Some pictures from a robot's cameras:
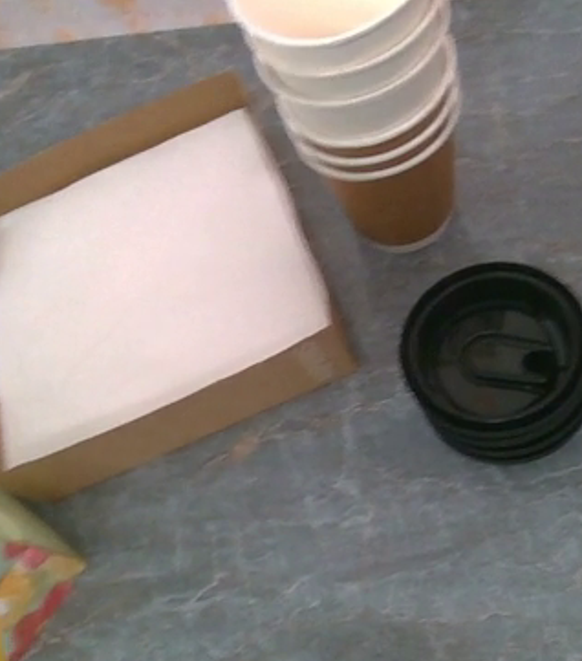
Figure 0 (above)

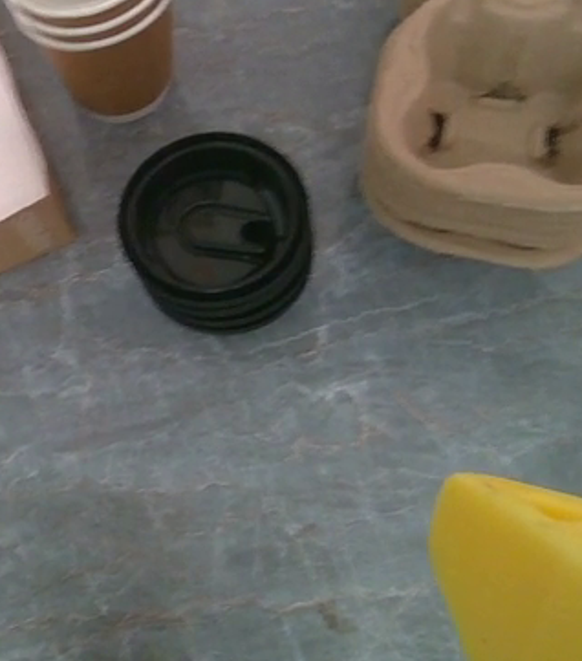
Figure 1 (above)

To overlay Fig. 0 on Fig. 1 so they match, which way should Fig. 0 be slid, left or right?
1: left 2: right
1
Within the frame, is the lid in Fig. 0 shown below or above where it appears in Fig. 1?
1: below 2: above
1
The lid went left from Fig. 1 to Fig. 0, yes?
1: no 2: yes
1
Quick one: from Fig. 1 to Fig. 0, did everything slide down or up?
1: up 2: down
2
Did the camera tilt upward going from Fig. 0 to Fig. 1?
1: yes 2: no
2
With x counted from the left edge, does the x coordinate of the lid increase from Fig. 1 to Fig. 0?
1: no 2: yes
2
